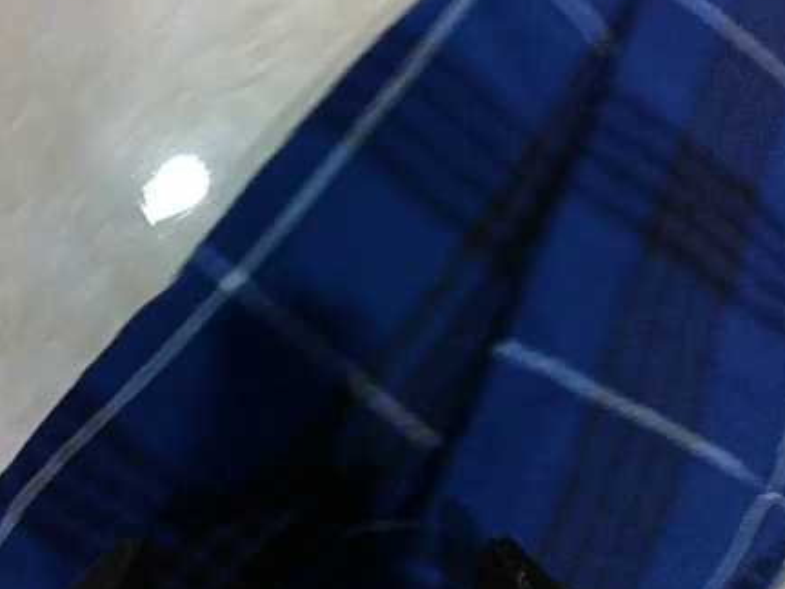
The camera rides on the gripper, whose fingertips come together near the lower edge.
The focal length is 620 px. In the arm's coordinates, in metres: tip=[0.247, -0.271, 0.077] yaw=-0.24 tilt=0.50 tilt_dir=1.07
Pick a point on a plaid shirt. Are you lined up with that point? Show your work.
Plaid shirt: at (555, 289)
Spot straight below the gripper: (285, 478)
Gap right in the image ≈ 0.064 m
Gap up in the image ≈ 0.046 m
Image right, in the arm's axes = (cos(yaw), sin(yaw)) = (cos(-0.24), sin(-0.24)) = (0.971, -0.238)
Image up, in the arm's axes = (-sin(yaw), cos(yaw)) = (0.238, 0.971)
Move = gap right · image right + gap up · image up = 0.064 · (0.971, -0.238) + 0.046 · (0.238, 0.971) = (0.073, 0.029) m
Goal = tip + move = (0.247, -0.271) + (0.073, 0.029) = (0.320, -0.242) m
Length of the move = √(0.073² + 0.029²) = 0.079 m
Lined up (within 0.02 m)? 0.079 ≥ 0.02, so no
